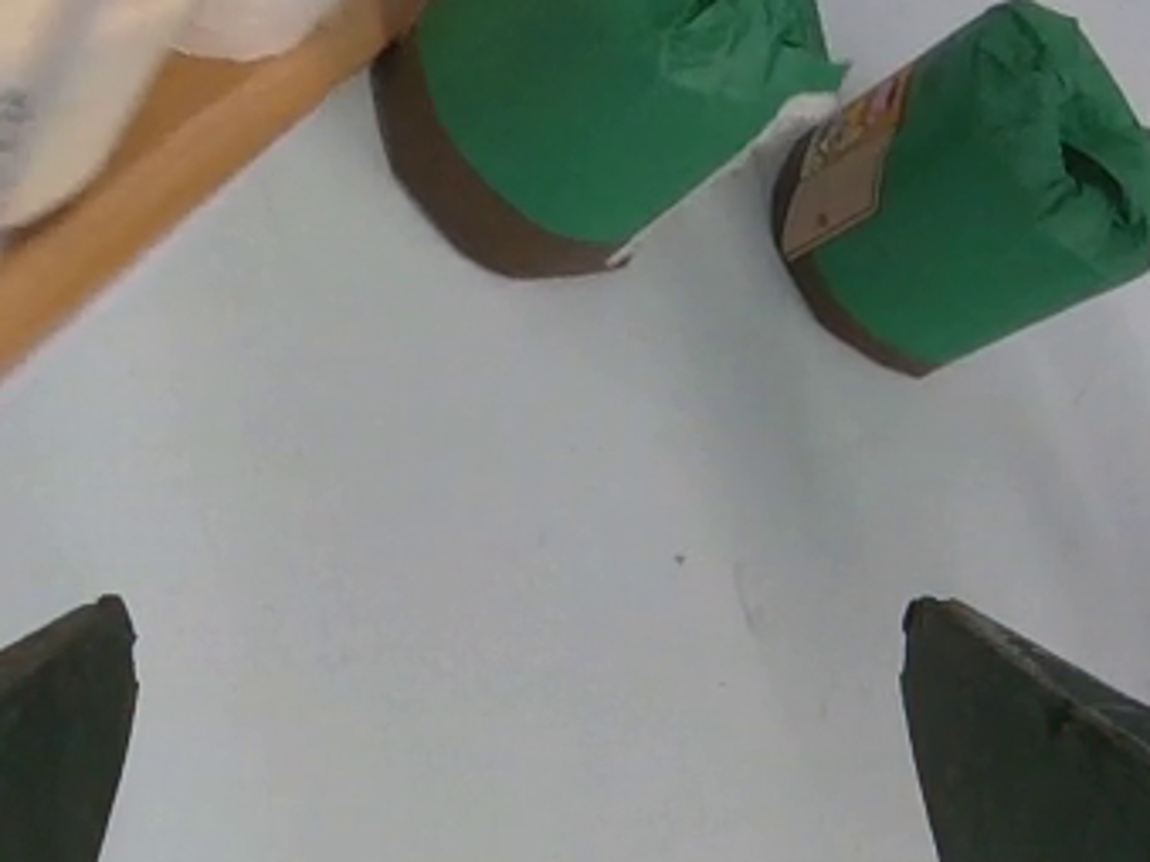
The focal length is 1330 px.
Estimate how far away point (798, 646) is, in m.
0.496
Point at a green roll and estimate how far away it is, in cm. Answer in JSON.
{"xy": [985, 195], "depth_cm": 47.1}
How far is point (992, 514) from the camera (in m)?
0.577
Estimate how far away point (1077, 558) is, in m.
0.600
